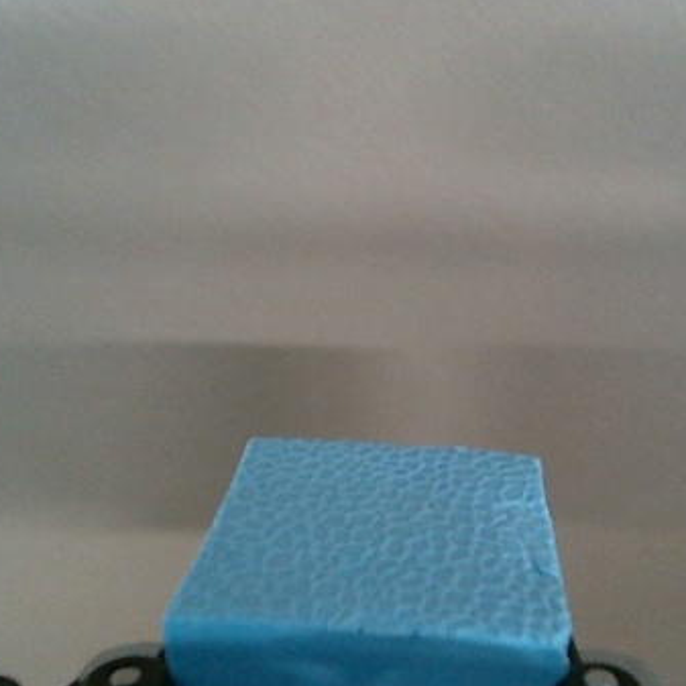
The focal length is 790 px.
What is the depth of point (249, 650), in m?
0.110
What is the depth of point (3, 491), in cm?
24.2
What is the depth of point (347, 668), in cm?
11.1
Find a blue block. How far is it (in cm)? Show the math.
Pixel: (369, 621)
Edges: (165, 630), (570, 630)
Size in the image = 570 − 165 = 405 px
Physical size ≈ 5.8 cm
Distance = focal length × physical size / size in the image = 790 × 5.8 / 405 = 11.3 cm
